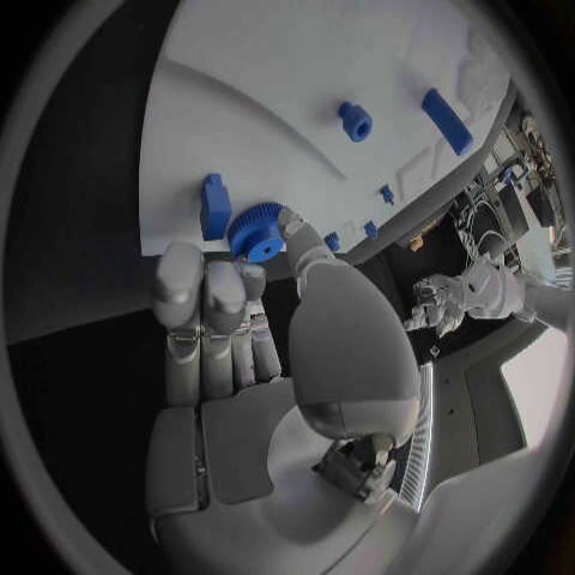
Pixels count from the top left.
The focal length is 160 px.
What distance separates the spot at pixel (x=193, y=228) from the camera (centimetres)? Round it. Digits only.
11
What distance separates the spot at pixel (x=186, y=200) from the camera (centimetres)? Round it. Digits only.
9
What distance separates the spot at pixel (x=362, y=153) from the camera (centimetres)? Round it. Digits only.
10
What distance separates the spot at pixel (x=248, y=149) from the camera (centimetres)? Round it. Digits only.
8
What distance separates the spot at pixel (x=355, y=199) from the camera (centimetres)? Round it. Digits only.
17
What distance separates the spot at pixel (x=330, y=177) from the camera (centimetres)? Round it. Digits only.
12
